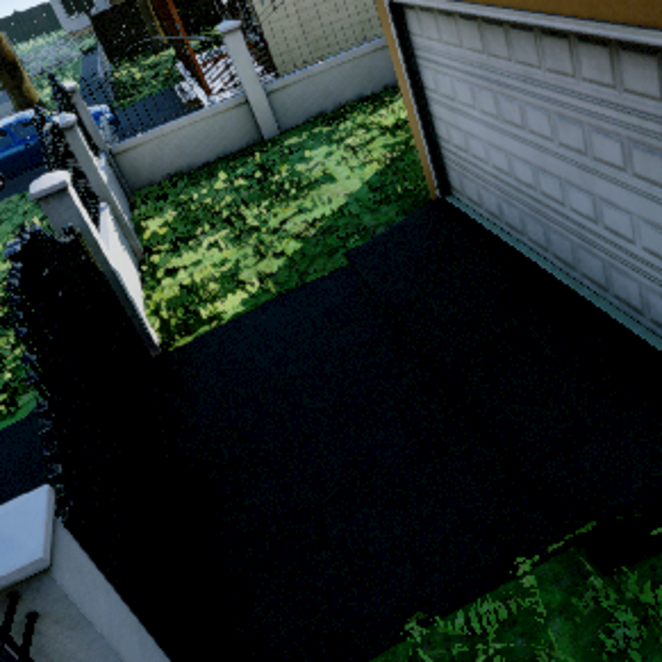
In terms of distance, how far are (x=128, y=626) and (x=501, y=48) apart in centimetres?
526

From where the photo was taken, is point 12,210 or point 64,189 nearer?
point 64,189

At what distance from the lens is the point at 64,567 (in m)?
3.36

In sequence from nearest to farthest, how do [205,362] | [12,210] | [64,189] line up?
[64,189] < [205,362] < [12,210]

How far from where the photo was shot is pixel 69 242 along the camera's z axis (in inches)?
301

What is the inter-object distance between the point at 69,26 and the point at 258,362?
46132 millimetres

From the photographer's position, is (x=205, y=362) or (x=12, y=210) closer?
(x=205, y=362)

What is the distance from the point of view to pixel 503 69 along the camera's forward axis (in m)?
6.32

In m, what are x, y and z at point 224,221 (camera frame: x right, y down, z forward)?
(-1.75, -1.85, 12.36)

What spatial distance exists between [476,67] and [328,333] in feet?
10.7

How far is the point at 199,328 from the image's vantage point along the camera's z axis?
31.5ft

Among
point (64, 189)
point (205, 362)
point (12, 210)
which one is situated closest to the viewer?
point (64, 189)

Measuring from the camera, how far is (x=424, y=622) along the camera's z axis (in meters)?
4.91

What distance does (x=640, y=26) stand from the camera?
163 inches

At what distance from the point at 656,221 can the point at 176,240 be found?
28.4 ft

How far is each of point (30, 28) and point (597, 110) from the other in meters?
62.8

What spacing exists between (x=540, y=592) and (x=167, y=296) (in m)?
7.17

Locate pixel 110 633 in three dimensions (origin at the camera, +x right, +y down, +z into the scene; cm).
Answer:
(-102, 141, 352)

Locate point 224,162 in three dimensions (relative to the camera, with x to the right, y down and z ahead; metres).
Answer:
(-2.14, -3.48, 15.11)

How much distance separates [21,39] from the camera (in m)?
58.5

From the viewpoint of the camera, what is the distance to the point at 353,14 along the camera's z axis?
18.1m

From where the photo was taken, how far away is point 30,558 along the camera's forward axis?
3089mm

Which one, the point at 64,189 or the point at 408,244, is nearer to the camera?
the point at 64,189
